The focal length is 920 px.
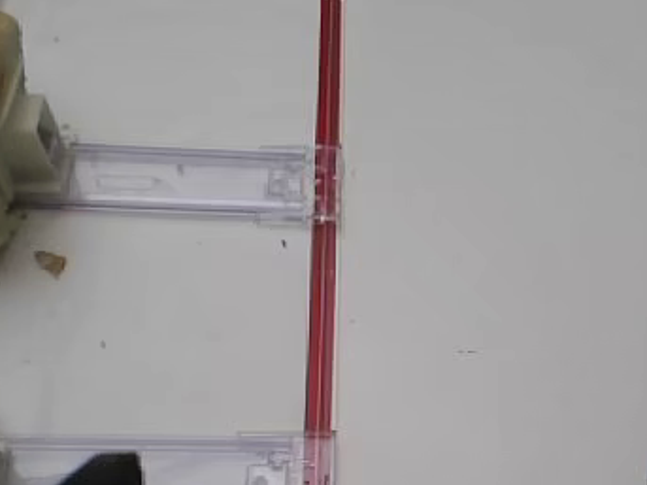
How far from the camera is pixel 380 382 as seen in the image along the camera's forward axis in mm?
361

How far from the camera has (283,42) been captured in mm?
458

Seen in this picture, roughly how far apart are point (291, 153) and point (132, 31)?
10.5 cm

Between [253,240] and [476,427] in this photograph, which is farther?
[253,240]

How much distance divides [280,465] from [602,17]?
0.948 ft

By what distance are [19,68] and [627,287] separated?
0.262m

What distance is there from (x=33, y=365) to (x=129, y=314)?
4.0 centimetres

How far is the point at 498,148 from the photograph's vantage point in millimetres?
426

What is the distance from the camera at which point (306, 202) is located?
1.331 ft

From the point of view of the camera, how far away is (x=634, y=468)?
343mm

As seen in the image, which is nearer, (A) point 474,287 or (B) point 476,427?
(B) point 476,427

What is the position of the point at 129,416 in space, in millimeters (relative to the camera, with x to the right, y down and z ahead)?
(-73, 65, 351)

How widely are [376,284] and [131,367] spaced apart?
0.339 feet

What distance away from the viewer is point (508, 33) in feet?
1.530

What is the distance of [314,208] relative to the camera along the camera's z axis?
0.405 m

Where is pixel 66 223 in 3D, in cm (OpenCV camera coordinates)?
(-10.7, -0.8, 39.7)

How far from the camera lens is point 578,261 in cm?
39.3

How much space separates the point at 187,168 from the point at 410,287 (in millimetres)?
113

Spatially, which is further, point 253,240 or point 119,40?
point 119,40

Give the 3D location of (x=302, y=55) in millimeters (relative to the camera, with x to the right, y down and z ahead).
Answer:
(-10, -91, 453)

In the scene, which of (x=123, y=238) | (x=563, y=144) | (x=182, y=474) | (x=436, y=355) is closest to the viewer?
(x=182, y=474)

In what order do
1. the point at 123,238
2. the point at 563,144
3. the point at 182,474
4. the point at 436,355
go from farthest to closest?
the point at 563,144, the point at 123,238, the point at 436,355, the point at 182,474

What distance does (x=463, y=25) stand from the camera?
0.468 m
